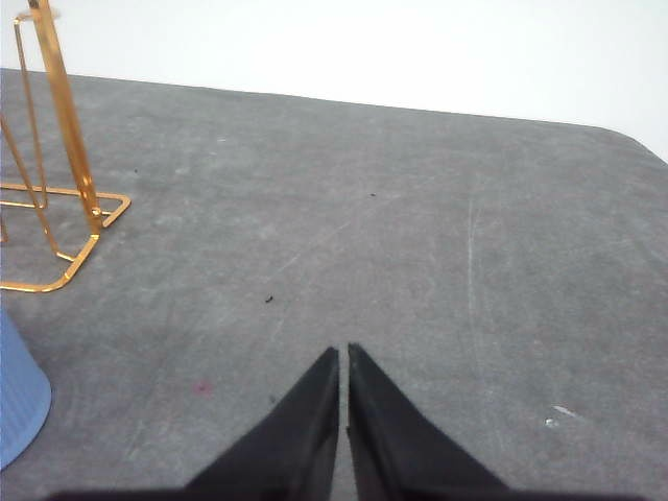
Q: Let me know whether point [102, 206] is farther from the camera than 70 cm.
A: No
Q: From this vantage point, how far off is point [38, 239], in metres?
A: I'd estimate 0.344 m.
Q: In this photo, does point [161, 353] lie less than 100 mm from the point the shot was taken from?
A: No
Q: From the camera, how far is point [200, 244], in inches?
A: Roughly 14.1 in from the viewpoint.
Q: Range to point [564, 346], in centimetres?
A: That's 29.9 cm.
